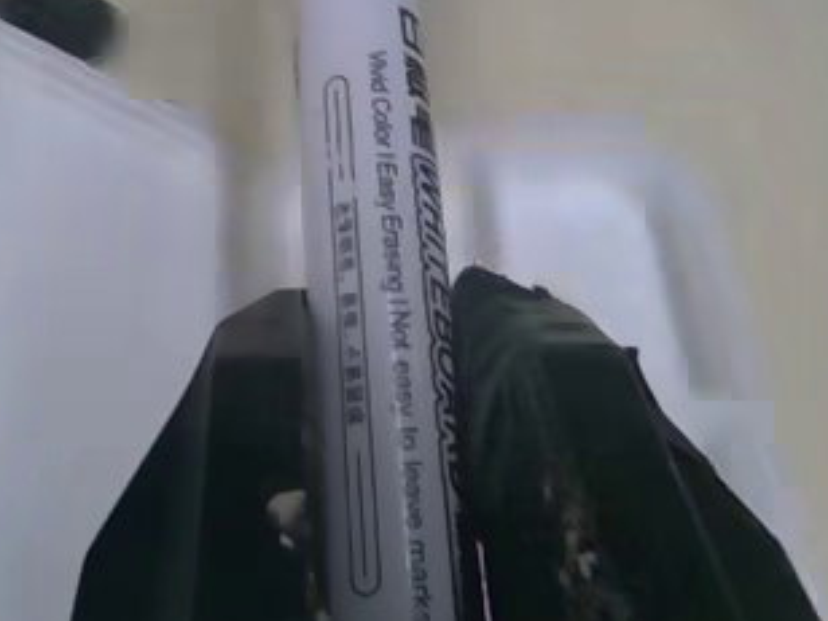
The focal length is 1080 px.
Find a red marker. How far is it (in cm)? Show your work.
Pixel: (369, 280)
Edge pixels: (309, 304), (446, 298)
Size in pixels = sqrt((446 - 309)**2 + (304 - 298)**2) = 137 px
Real size ~ 1.1 cm
Distance = focal length * real size / size in pixels = 1080 * 1.1 / 137 = 8.7 cm
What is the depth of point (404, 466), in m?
0.081
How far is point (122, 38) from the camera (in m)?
0.258
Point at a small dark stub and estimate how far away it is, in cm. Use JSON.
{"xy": [36, 4], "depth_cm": 25.3}
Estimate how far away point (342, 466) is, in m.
0.081
